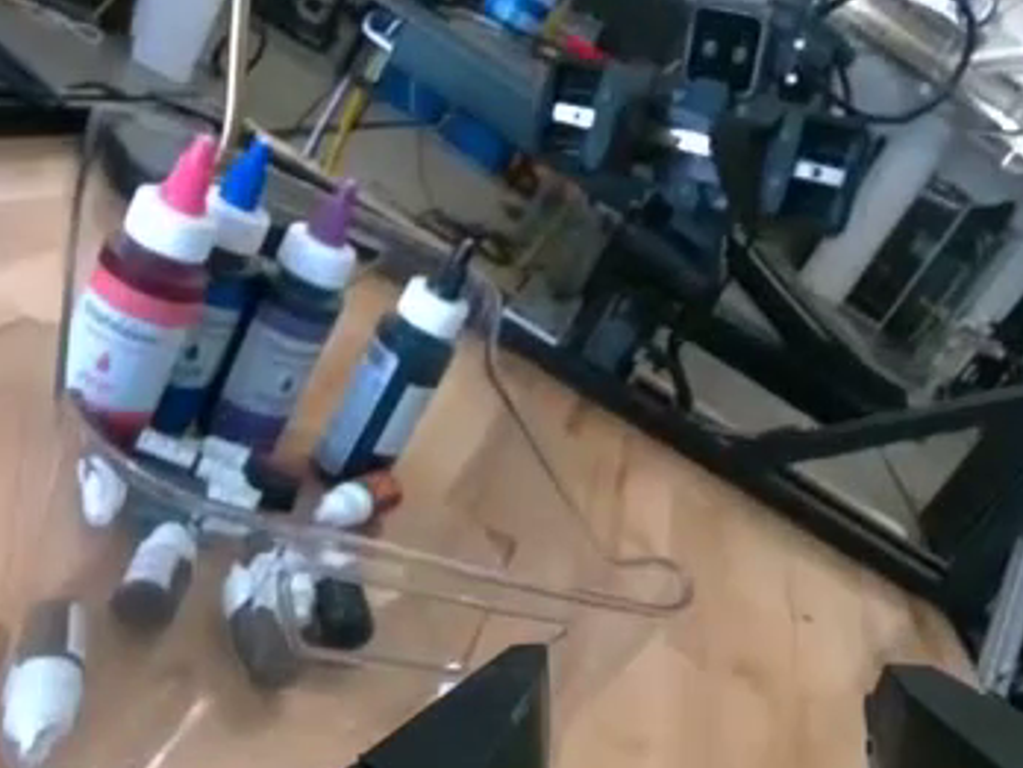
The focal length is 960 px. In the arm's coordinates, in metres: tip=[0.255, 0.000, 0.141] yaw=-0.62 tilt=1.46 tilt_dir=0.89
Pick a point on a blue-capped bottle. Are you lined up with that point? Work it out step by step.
Blue-capped bottle: pixel (236, 213)
Spot straight below the gripper: below the image
Error right in the image ≈ -0.141 m
Error up in the image ≈ 0.277 m
Image right, in the arm's axes = (cos(yaw), sin(yaw)) = (cos(-0.62), sin(-0.62)) = (0.814, -0.581)
Image up, in the arm's axes = (-sin(yaw), cos(yaw)) = (0.581, 0.814)
Move = error right · image right + error up · image up = -0.141 · (0.814, -0.581) + 0.277 · (0.581, 0.814) = (0.046, 0.307) m
Target = tip + move = (0.255, 0.000) + (0.046, 0.307) = (0.301, 0.307) m
Length of the move = √(0.046² + 0.307²) = 0.310 m
Lined up (within 0.02 m)? 0.310 ≥ 0.02, so no
